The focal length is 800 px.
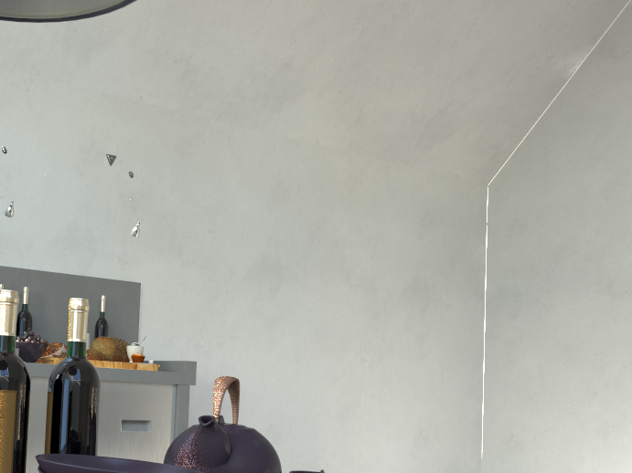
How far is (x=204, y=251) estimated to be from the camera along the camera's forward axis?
13.2ft

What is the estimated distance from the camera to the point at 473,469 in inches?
198

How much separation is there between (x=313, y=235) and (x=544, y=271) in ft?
4.69

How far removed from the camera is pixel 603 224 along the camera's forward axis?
475 centimetres

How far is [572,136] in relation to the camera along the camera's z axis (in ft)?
16.4

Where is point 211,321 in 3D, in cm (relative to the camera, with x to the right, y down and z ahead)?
(-52, 42, 399)

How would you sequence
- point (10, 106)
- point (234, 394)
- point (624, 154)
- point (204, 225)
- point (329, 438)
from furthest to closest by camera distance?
point (624, 154)
point (329, 438)
point (204, 225)
point (10, 106)
point (234, 394)

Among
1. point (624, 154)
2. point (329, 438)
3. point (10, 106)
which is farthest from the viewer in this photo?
point (624, 154)

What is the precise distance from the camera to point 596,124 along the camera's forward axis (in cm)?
489

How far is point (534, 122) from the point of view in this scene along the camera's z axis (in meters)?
5.20

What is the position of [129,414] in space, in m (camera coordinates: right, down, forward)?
(-0.73, 0.70, 3.05)

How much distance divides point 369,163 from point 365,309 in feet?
2.74

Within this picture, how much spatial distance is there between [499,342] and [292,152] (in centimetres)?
179

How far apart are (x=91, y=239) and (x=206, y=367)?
86 cm

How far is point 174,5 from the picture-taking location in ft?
12.1

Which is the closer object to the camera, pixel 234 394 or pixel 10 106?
pixel 234 394

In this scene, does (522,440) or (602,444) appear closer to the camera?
(602,444)

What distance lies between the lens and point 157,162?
3.92 meters

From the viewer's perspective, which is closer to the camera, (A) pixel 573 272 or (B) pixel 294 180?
(B) pixel 294 180

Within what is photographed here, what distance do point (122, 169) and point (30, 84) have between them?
0.56 metres

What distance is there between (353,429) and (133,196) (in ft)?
5.87

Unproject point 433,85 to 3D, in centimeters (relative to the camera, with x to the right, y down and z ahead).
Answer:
(62, -80, 466)

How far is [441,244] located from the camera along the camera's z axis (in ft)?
16.7
